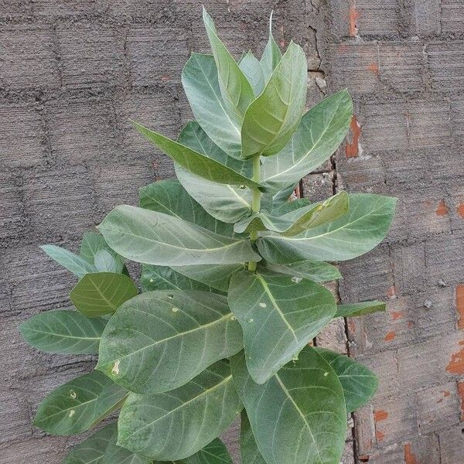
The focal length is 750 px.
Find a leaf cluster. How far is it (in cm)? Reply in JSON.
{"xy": [219, 285], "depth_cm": 98.3}
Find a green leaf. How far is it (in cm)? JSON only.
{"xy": [169, 240], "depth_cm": 91.0}
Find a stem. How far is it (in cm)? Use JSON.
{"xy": [254, 203], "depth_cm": 96.4}
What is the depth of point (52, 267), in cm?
132.6
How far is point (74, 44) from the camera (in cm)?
128.5
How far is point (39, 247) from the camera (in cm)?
131.5
